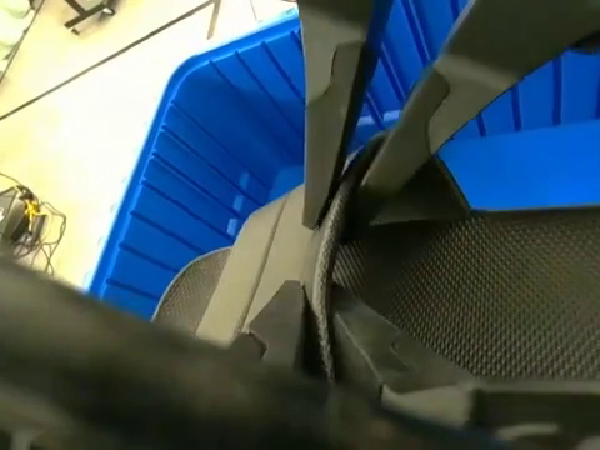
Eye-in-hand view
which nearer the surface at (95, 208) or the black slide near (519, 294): The black slide near (519, 294).
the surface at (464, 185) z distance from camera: 0.42 meters.
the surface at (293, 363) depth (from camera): 0.06 meters.
